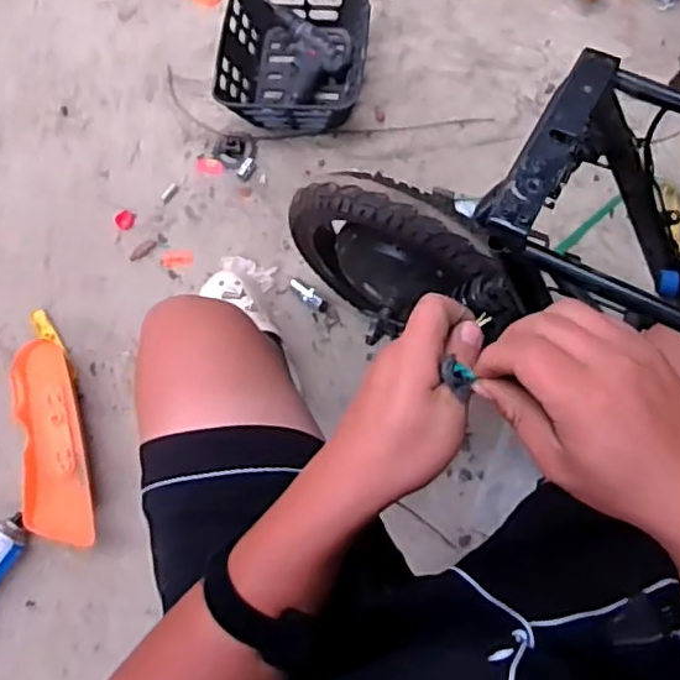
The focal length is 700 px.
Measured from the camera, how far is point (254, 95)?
1455 mm

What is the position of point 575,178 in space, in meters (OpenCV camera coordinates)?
(0.444, -0.304, 1.259)

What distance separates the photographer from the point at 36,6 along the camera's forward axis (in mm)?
1639

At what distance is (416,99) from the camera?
4.680 ft

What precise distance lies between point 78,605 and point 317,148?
898 millimetres

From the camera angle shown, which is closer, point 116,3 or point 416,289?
point 416,289

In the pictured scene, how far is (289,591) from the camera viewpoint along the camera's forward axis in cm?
42.6

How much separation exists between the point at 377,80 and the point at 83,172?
626 millimetres

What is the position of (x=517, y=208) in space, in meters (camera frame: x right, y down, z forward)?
(0.146, -0.108, 0.553)

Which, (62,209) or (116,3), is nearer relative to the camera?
(62,209)

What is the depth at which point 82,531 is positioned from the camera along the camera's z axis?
45.07 inches

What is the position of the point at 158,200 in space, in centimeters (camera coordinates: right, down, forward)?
(-35.1, -27.7, 139.8)

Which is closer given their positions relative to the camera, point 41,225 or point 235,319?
point 235,319

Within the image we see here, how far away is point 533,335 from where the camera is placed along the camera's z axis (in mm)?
357

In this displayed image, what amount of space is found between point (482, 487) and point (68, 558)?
65.7 centimetres

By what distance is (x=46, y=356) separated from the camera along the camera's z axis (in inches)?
49.65

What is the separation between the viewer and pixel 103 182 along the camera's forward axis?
141.6cm

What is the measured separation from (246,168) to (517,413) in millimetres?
1116

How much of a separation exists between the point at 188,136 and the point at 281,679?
1.211 m

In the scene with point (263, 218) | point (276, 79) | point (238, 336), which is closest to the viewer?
point (238, 336)

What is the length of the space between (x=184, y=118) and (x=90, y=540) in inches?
33.07

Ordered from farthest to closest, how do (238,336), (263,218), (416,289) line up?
(263,218), (416,289), (238,336)

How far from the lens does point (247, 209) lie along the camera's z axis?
4.476ft
